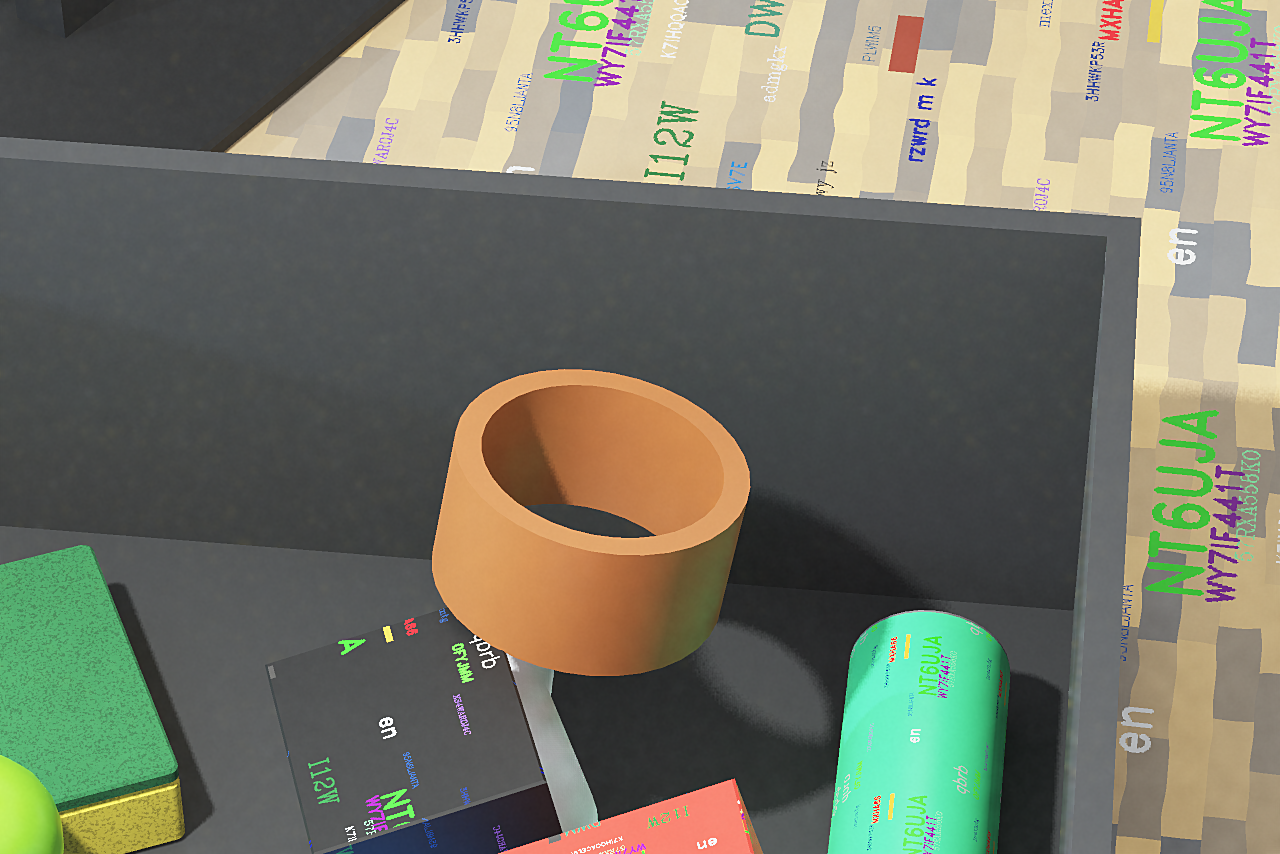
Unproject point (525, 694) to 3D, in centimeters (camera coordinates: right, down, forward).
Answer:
(-3.6, 8.5, 136.7)

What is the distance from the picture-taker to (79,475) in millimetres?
1492

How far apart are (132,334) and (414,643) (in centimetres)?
18.3

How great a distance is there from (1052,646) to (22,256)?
372 mm

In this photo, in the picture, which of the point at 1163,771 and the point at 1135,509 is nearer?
the point at 1163,771

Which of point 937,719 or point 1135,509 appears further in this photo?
point 1135,509

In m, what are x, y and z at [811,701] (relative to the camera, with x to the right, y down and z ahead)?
(0.058, 0.092, 1.448)

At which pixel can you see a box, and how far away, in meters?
[411, 743], 1.295 meters

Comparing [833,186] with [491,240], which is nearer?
[491,240]

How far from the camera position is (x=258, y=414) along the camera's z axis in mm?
1463

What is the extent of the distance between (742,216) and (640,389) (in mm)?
68

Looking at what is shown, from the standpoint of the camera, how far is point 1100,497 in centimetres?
127.7

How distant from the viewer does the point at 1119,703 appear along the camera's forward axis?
145.1 cm

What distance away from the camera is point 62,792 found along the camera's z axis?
1372 mm

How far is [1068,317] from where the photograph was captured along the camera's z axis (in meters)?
1.39

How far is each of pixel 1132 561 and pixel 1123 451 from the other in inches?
8.45

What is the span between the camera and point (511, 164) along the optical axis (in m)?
1.67

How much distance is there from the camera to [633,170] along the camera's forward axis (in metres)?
1.66
